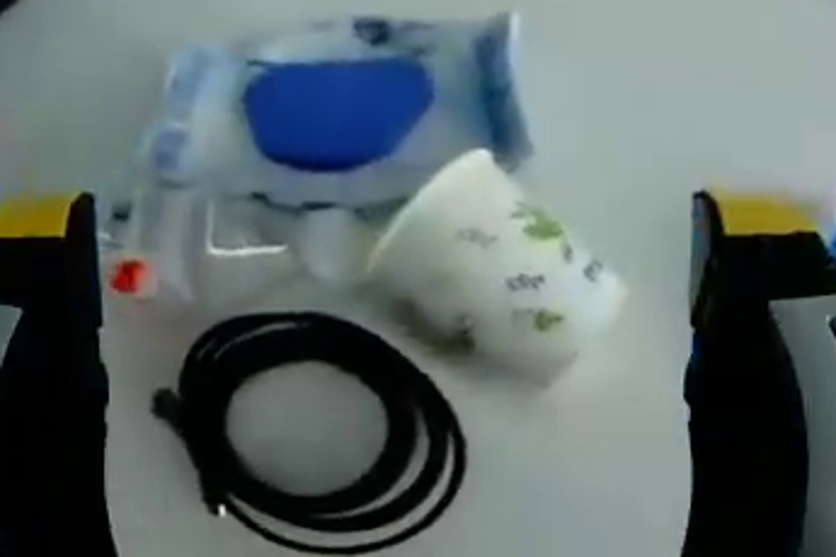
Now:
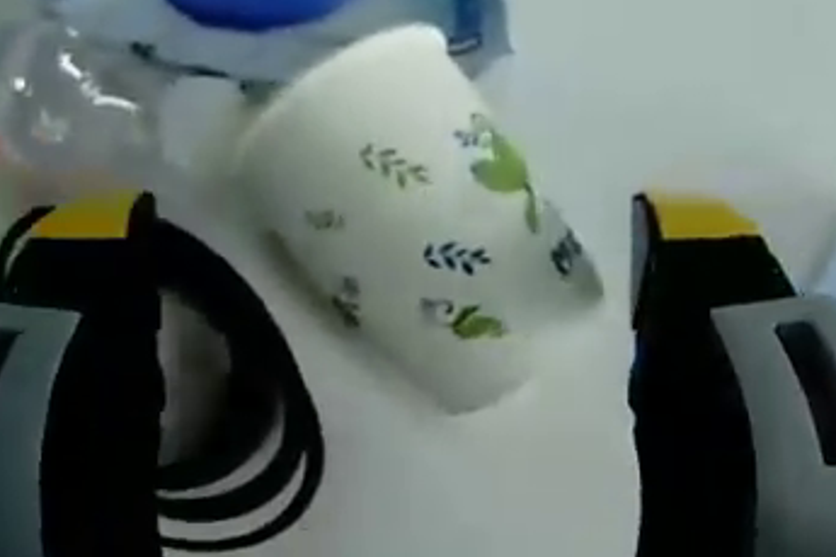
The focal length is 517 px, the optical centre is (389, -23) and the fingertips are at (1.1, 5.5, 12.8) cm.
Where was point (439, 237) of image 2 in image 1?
[514, 272]
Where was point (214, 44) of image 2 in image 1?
[314, 185]
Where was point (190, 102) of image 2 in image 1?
[321, 231]
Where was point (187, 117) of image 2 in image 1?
[323, 242]
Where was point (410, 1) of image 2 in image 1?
[453, 127]
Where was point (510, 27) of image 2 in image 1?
[530, 134]
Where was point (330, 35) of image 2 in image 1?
[402, 163]
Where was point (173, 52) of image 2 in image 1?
[285, 195]
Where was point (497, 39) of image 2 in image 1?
[523, 144]
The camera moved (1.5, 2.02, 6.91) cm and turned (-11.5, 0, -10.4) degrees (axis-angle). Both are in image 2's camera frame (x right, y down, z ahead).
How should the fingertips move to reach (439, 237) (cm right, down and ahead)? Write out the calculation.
Same point in image 1: (514, 272)
Lens distortion: too large to triangulate
Depth ~ 9.0 cm
Right of the camera ~ 1.0 cm
Down from the camera ~ 5.0 cm
Offset = (right, down, depth) - fingertips = (1.0, 5.0, 9.0) - (1.1, 5.5, 12.8) = (-0.1, -0.5, -3.8) cm
Between the fingers? maybe
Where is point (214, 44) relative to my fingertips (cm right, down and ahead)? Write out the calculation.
Same point in image 1: (314, 185)
Lens distortion: small
Corrected for the turn = (314, 185) rotated by (11.5, 0, 10.4) degrees = (293, 57)
Disparity in x = 293 - 214 = 79 px
Pixels from centre = 293 - 389 = -96 px
Depth = (focal length * move right - pixels from centre * move ahead) / disparity = (517 * 1.5 - (-96) * 6.91) / 79 = (775.5 - (-663.36)) / 79 = 1438.86 / 79 = 18.2 cm
Right of the camera ~ -6.5 cm
Down from the camera ~ 2.5 cm
Offset = (right, down, depth) - fingertips = (-6.5, 2.5, 18.2) - (1.1, 5.5, 12.8) = (-7.6, -3.0, 5.4) cm
Between the fingers? no
